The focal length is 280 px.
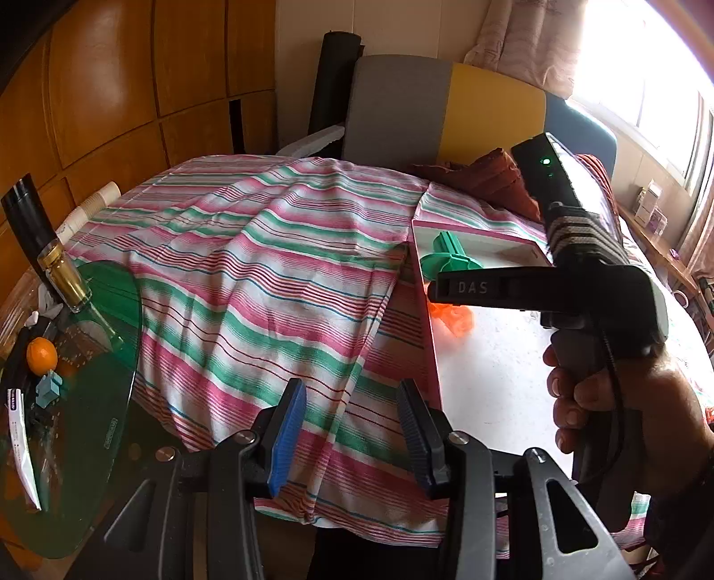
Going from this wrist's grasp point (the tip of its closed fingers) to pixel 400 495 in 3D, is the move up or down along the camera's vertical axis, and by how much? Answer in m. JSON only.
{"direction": "down", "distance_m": 0.087}

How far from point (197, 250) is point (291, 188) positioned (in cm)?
19.3

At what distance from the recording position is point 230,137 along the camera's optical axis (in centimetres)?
93.7

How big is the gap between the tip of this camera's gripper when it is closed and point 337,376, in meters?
0.074

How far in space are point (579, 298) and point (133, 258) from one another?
46.8 cm

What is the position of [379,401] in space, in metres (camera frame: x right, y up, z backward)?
(0.021, -0.066, -0.194)

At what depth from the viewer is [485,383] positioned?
203mm

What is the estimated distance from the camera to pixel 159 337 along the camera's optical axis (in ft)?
0.712

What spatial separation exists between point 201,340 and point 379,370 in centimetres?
15.9

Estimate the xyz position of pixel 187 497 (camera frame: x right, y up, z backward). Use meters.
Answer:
(-0.048, -0.055, -0.057)

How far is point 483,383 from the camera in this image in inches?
8.01

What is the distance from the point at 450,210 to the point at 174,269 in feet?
1.367

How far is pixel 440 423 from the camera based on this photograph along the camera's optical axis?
8.4cm

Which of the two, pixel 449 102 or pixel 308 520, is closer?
pixel 308 520

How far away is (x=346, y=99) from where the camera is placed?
2.889ft

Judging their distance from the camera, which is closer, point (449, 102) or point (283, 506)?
point (283, 506)

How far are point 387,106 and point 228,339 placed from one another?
1.025 metres

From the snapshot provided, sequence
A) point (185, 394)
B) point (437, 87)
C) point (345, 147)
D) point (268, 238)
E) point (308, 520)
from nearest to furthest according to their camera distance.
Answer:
point (308, 520), point (185, 394), point (268, 238), point (437, 87), point (345, 147)

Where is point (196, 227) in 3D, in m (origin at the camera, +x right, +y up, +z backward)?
(-0.236, 0.129, -0.357)

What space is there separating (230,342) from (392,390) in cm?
13.9

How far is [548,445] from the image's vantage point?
16.1 centimetres

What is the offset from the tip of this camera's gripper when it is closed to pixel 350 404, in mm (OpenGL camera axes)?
(0, -32, -61)

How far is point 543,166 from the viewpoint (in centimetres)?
10.0

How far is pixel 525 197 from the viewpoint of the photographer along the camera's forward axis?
39.9cm

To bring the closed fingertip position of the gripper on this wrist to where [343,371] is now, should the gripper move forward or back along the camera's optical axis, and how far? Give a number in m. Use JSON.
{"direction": "forward", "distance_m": 0.075}

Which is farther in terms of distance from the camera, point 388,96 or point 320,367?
point 388,96

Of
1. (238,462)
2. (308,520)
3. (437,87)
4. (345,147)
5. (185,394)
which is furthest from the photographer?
(345,147)
